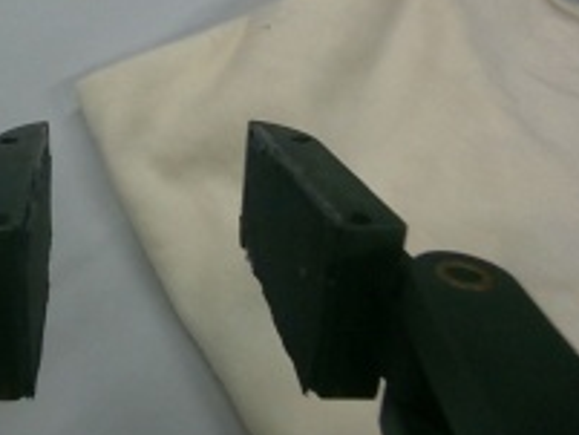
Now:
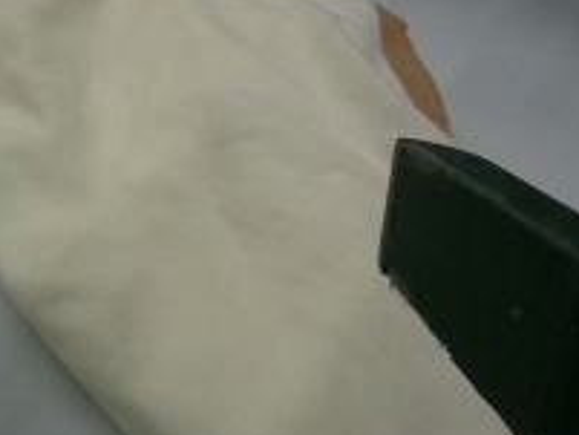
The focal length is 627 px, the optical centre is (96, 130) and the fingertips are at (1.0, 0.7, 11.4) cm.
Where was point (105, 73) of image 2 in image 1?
[370, 162]
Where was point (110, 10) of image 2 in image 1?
[383, 78]
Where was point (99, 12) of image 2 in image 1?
[369, 83]
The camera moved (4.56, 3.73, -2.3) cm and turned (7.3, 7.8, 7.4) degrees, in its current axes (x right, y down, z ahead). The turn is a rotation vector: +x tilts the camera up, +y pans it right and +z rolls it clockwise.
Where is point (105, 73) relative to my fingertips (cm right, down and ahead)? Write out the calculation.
In image 1: (370, 162)
Lens distortion: small
Corrected for the turn = (370, 162) rotated by (-7.3, -7.8, -7.4) degrees = (283, 210)
Disparity in x = 283 - 105 = 178 px
Pixels from centre = 283 - 96 = 187 px
Depth = (focal length * move right - pixels from centre * move ahead) / disparity = (627 * 4.56 - 187 * (-2.3)) / 178 = (2859.12 - (-430.1)) / 178 = 3289.22 / 178 = 18.5 cm
Right of the camera = (x - centre x) * depth / focal length = (105 - 96) * 18.5 / 627 = 0.3 cm
Down from the camera = (y - centre y) * depth / focal length = (73 - 130) * 18.5 / 627 = -1.7 cm
From the fingertips = (right, down, depth) - fingertips = (0.3, -1.7, 18.5) - (1.0, 0.7, 11.4) = (-0.7, -2.4, 7.1) cm
If I closed now, would that point be between the fingertips? no
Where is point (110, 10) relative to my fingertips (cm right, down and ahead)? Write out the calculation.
In image 1: (383, 78)
Lens distortion: small
Corrected for the turn = (383, 78) rotated by (-7.3, -7.8, -7.4) degrees = (281, 129)
Disparity in x = 281 - 110 = 171 px
Pixels from centre = 281 - 96 = 185 px
Depth = (focal length * move right - pixels from centre * move ahead) / disparity = (627 * 4.56 - 185 * (-2.3)) / 171 = (2859.12 - (-425.5)) / 171 = 3284.62 / 171 = 19.2 cm
Right of the camera = (x - centre x) * depth / focal length = (110 - 96) * 19.2 / 627 = 0.4 cm
Down from the camera = (y - centre y) * depth / focal length = (10 - 130) * 19.2 / 627 = -3.7 cm
From the fingertips = (right, down, depth) - fingertips = (0.4, -3.7, 19.2) - (1.0, 0.7, 11.4) = (-0.6, -4.4, 7.8) cm
If I closed now, would that point be between the fingertips? no
